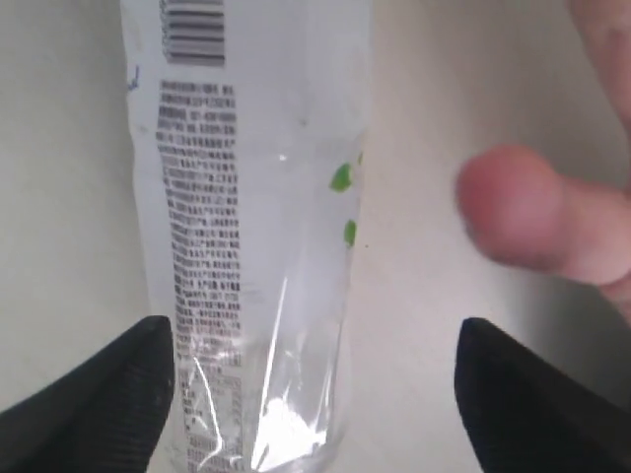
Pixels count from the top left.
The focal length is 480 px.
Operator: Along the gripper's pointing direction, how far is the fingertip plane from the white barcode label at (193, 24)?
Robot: 6 millimeters.
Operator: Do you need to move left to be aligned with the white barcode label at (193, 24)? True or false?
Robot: True.
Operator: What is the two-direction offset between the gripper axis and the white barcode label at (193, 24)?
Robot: 24 millimeters to the left and 74 millimeters up.
